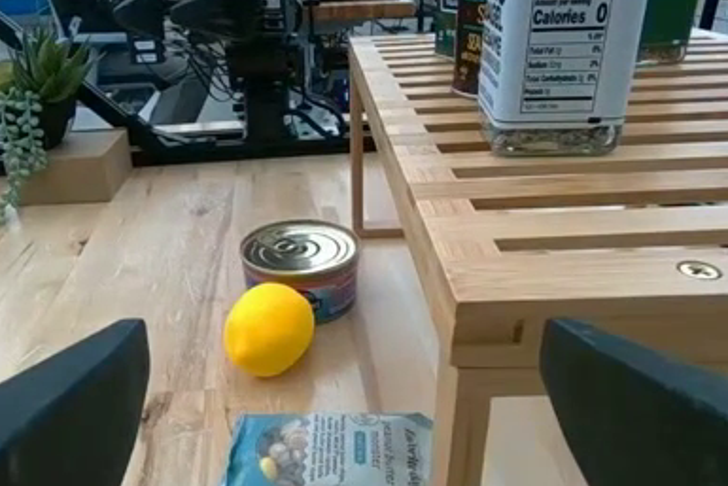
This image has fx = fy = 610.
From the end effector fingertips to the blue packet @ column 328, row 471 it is 18.6 centimetres.
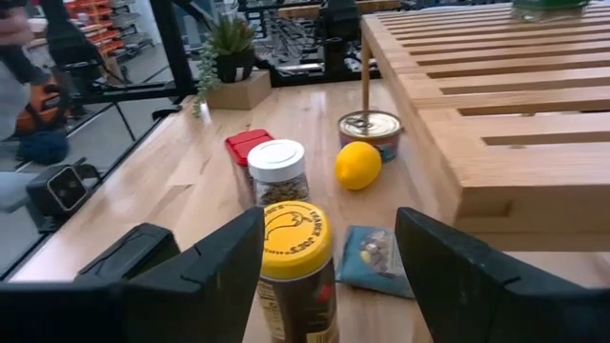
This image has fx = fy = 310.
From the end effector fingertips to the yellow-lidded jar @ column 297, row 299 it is 7.5 centimetres.
